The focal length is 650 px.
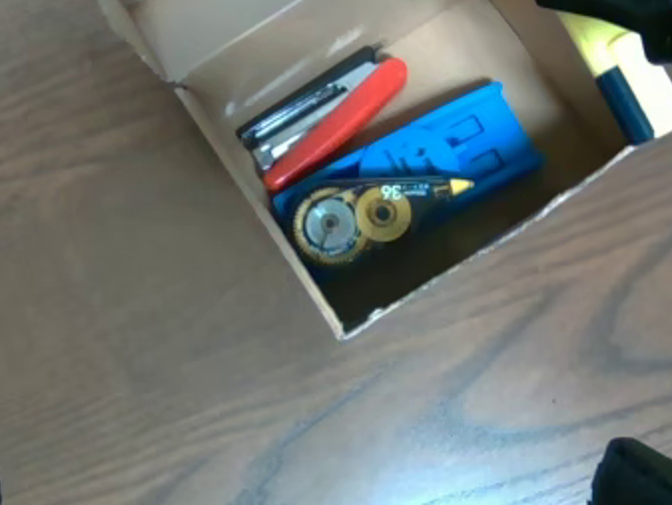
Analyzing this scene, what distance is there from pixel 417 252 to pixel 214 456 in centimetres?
16.1

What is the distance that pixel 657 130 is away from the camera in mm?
268

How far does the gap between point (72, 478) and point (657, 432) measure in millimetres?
321

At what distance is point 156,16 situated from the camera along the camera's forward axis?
35.5cm

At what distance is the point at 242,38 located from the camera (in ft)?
0.960

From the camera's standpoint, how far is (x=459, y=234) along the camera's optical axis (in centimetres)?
37.3

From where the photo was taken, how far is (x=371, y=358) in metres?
0.365

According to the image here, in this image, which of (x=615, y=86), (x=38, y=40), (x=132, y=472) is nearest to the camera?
(x=615, y=86)

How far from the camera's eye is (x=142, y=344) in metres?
0.368

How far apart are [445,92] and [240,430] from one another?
0.745 feet

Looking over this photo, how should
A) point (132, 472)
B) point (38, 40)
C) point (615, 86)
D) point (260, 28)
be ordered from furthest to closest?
point (38, 40)
point (132, 472)
point (260, 28)
point (615, 86)

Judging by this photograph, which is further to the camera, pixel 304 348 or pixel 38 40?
pixel 38 40

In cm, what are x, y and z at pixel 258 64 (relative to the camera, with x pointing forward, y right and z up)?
(32.0, -3.9, 9.4)

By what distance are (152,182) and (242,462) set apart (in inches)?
6.69

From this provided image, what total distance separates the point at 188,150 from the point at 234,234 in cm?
5.9

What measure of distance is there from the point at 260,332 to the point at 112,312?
0.088 m

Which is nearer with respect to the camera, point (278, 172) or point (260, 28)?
point (260, 28)

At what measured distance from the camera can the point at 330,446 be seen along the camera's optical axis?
0.358 metres

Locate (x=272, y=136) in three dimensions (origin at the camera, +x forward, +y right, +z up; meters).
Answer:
(0.364, -0.037, 0.065)

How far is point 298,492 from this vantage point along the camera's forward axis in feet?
1.165

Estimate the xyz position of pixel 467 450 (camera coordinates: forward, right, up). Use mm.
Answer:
(357, 70, -107)

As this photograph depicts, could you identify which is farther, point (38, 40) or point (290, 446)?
point (38, 40)

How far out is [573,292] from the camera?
0.369 metres
